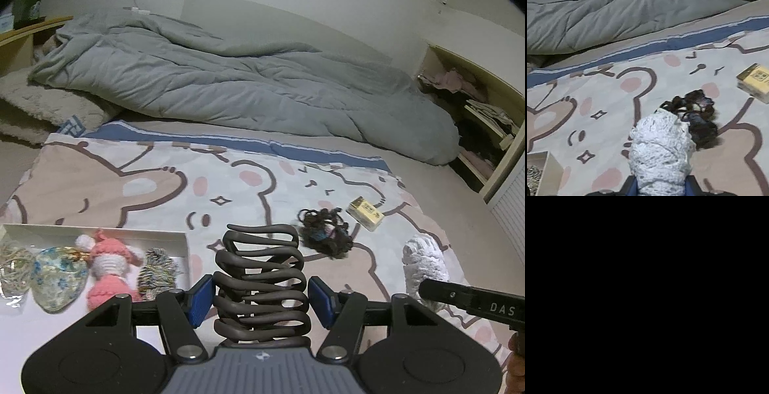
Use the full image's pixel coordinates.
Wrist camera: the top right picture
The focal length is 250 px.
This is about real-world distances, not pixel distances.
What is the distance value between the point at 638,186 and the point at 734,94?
1.098 feet

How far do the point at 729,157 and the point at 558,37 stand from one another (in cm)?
62.3

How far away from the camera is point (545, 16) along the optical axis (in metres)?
0.74

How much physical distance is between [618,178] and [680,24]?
0.49 meters

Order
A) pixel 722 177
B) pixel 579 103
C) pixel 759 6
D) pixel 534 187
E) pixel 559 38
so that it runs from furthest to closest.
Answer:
1. pixel 559 38
2. pixel 759 6
3. pixel 579 103
4. pixel 534 187
5. pixel 722 177

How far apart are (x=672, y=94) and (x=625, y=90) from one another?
0.10 metres

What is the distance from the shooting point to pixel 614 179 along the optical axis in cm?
35.8

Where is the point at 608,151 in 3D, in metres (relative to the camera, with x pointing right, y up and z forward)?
(-0.065, -0.087, 0.405)

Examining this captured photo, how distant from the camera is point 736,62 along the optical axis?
46.7 cm

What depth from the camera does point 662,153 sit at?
0.13 m

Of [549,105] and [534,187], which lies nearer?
[534,187]

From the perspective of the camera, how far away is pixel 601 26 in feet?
2.38

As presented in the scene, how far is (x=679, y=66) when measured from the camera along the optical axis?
517 mm

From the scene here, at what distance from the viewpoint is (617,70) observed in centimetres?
56.8

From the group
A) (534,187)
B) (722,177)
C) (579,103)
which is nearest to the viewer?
(722,177)

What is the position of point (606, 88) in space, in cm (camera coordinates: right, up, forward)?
(-9.0, 2.1, 53.8)

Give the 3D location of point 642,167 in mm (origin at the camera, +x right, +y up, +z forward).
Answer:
(-3, -36, 129)

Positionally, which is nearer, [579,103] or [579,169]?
[579,169]

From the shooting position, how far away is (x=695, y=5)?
687 mm

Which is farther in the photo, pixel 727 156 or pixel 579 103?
pixel 579 103

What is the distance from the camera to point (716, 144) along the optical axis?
0.35 meters

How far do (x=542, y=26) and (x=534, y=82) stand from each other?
19.3cm

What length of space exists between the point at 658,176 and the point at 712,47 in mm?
455
